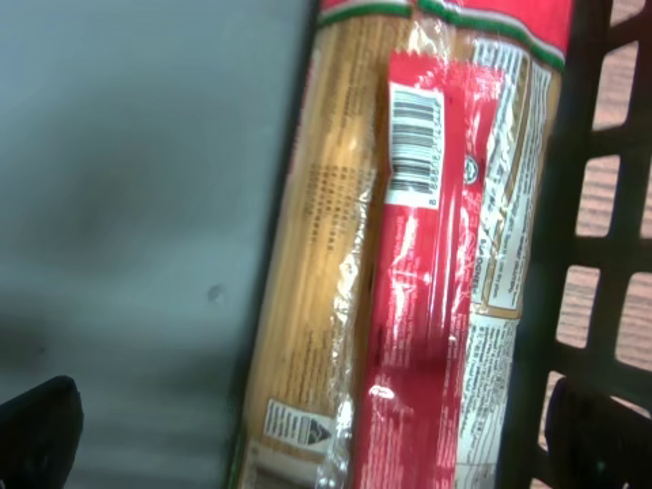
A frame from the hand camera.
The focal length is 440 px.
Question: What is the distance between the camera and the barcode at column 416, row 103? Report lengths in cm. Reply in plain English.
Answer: Somewhere near 11.7 centimetres.

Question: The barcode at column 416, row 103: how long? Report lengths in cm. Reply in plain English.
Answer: That's around 3.2 centimetres.

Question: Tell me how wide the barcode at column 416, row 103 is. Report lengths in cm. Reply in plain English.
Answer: About 1.5 centimetres, judging by the image.

